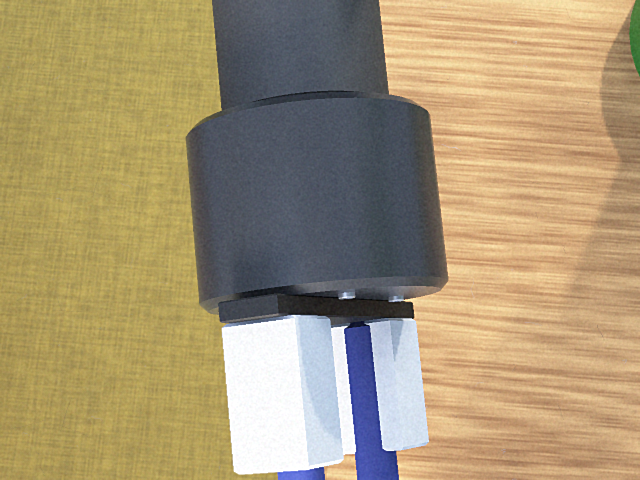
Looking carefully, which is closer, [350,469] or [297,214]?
[297,214]

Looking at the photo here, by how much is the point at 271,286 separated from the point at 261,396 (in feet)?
0.10

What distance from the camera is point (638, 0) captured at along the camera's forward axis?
0.68 metres

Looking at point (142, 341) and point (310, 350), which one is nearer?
point (310, 350)

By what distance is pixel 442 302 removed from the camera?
64.4cm

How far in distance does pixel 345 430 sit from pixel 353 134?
10.2cm

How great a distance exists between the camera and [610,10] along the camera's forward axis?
0.70 metres

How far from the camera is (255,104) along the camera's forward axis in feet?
1.10

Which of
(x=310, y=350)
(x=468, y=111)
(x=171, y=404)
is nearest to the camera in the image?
(x=310, y=350)

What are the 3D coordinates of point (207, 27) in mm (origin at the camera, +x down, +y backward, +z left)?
(-277, -1534, 146)

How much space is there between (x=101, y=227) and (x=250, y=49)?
3.718 ft

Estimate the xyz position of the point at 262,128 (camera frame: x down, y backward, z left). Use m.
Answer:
(-0.031, -0.332, 0.016)

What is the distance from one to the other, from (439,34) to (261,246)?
15.39 inches

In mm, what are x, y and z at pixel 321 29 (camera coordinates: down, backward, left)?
(-62, -347, 0)

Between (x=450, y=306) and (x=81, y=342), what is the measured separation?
853mm

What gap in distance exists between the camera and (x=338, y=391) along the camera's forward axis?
1.247ft

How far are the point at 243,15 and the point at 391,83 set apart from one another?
1.102 ft

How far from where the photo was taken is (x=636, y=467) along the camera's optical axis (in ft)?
2.03

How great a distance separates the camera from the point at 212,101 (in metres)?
1.50

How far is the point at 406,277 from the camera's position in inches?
13.11

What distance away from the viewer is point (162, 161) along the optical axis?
1.48 meters

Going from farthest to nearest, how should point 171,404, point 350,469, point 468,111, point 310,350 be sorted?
point 171,404, point 468,111, point 350,469, point 310,350
